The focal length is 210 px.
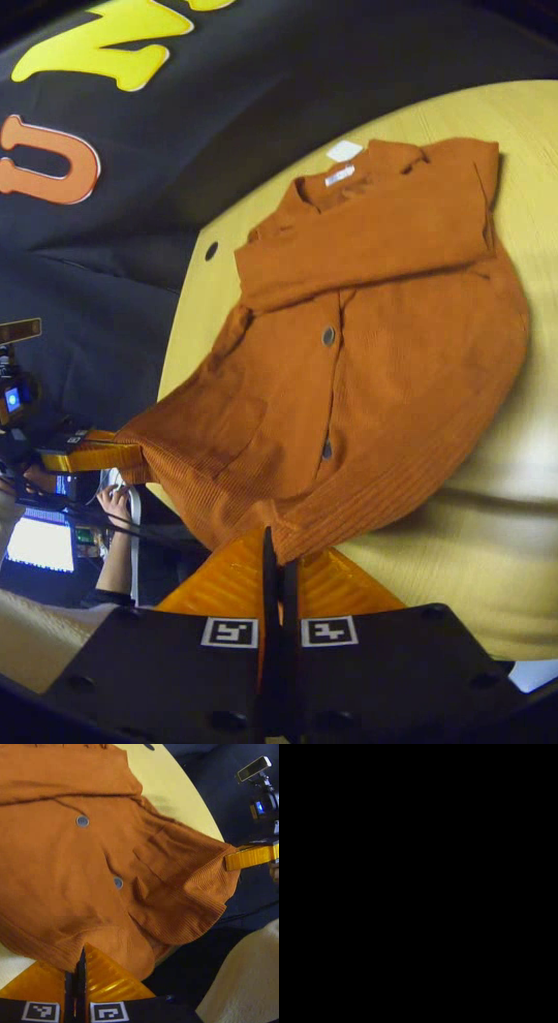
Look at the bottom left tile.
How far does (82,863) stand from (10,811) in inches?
6.02

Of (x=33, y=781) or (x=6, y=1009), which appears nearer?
(x=6, y=1009)

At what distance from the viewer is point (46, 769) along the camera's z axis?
29.7 centimetres

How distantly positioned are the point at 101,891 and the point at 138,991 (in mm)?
255

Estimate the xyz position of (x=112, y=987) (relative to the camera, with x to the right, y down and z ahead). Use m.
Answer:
(-0.009, 0.057, 0.089)

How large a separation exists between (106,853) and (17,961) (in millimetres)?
247

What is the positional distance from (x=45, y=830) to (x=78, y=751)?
0.757ft

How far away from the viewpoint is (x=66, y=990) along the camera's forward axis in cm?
8.2

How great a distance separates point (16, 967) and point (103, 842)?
272 millimetres

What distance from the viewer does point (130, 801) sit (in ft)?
1.458

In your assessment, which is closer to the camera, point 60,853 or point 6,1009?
point 6,1009

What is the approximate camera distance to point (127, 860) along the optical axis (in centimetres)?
38.8

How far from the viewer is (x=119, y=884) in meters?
0.364

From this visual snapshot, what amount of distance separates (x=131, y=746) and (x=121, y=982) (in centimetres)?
71.3

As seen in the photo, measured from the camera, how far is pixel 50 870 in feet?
0.914

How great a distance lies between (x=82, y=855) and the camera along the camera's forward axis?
32.7 centimetres

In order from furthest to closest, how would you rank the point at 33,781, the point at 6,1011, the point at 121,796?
the point at 121,796
the point at 33,781
the point at 6,1011

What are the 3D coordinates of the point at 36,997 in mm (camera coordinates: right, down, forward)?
(-40, 60, 72)

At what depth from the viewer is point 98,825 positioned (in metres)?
0.365

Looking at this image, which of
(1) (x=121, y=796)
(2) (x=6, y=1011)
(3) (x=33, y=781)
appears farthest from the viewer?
(1) (x=121, y=796)

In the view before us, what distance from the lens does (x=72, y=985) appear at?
0.284ft

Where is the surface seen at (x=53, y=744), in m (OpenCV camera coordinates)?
(-0.166, -0.347, 0.336)
